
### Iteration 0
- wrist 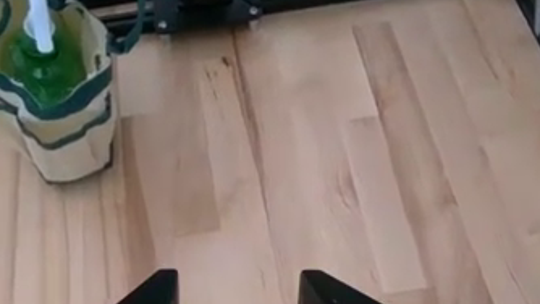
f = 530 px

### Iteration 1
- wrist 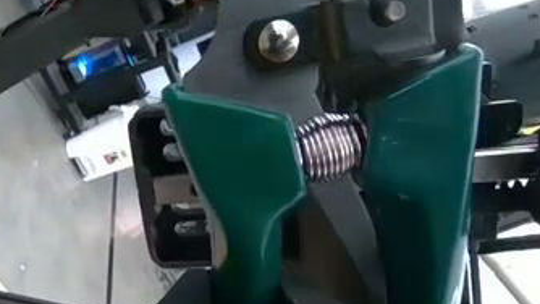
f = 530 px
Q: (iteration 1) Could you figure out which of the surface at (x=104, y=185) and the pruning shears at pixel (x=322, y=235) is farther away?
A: the surface at (x=104, y=185)
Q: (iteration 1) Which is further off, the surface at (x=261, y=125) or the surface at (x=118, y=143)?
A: the surface at (x=118, y=143)

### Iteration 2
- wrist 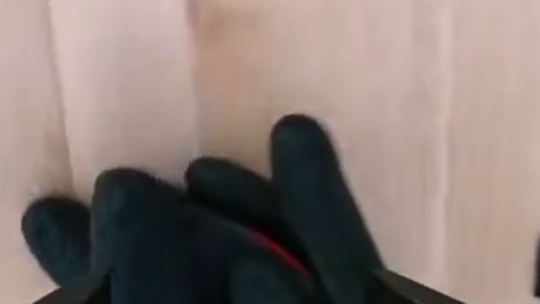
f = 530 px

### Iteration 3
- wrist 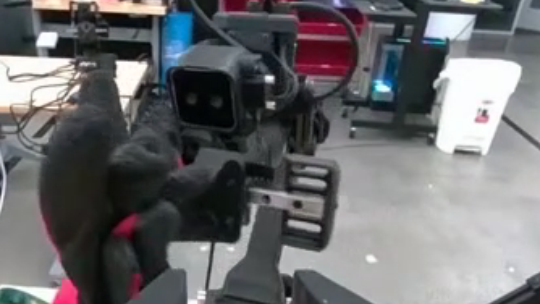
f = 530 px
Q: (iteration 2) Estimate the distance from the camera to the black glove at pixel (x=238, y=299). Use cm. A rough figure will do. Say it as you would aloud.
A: fifteen centimetres
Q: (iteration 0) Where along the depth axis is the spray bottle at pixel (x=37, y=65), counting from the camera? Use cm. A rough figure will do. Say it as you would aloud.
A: forty-six centimetres
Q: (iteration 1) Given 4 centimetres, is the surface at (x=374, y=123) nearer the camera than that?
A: no
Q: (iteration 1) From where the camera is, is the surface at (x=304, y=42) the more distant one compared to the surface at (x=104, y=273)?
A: no
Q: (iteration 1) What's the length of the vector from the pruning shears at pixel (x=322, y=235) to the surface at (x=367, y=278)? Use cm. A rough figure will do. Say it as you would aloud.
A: two centimetres
